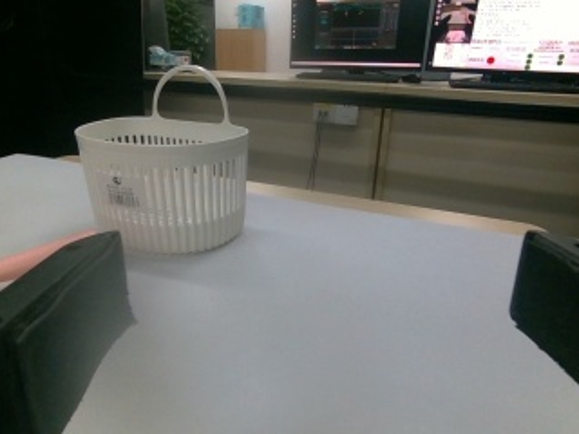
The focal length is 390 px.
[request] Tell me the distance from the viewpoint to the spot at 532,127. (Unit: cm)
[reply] About 134.1cm from the camera.
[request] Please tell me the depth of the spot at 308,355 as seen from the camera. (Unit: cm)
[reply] 23.9cm or so.
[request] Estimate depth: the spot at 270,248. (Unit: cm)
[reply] About 36.6cm.
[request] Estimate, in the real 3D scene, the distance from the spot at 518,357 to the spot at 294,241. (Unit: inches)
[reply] Roughly 8.0in in a straight line.
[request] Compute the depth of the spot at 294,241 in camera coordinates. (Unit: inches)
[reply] About 15.0in from the camera.
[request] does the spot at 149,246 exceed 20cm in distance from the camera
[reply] yes
